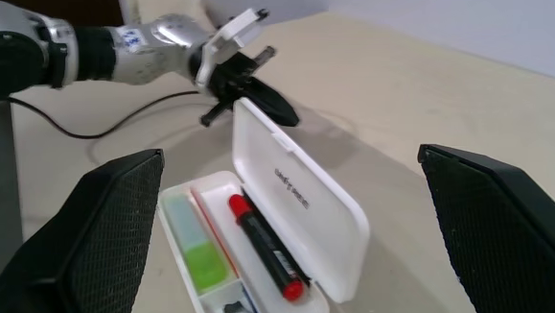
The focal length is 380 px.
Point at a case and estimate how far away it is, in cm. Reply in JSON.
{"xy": [317, 220], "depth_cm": 28.1}
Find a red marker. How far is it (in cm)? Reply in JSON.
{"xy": [288, 280], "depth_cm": 28.0}
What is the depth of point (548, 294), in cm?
5.8
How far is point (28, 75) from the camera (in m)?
0.323
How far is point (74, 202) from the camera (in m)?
0.067
